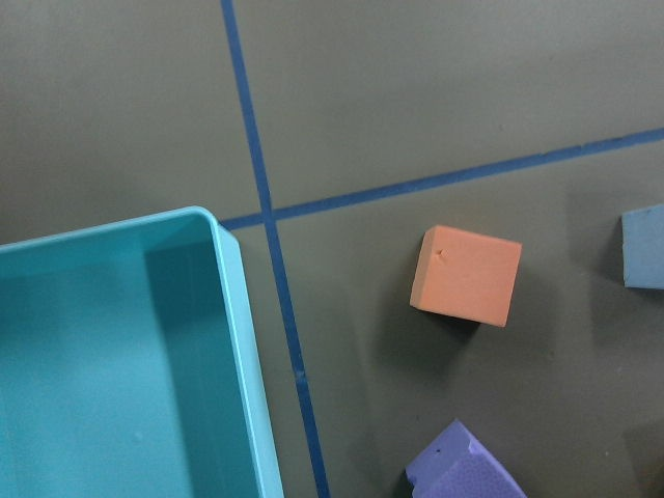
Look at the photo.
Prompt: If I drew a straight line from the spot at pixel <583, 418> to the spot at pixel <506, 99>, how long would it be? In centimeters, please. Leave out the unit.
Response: 27.3

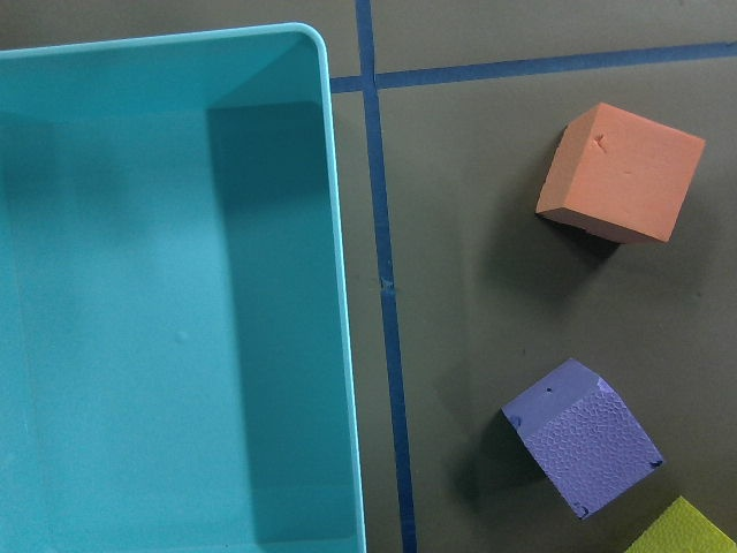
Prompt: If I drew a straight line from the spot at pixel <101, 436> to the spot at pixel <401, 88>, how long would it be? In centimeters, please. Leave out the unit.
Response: 31.4

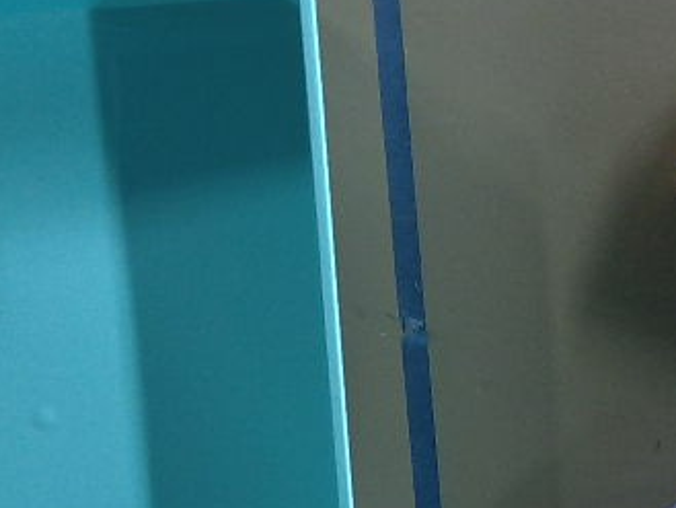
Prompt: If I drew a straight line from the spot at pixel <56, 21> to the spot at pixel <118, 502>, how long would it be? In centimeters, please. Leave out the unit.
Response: 18.2

